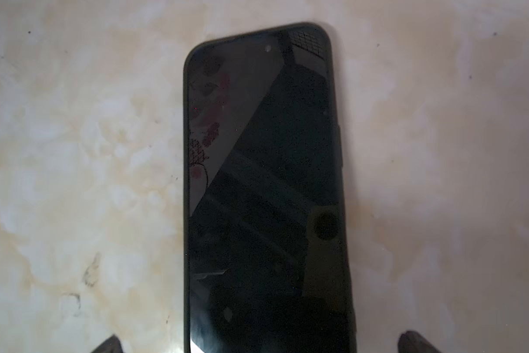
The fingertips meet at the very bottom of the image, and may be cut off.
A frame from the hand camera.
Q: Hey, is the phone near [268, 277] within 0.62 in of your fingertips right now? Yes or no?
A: no
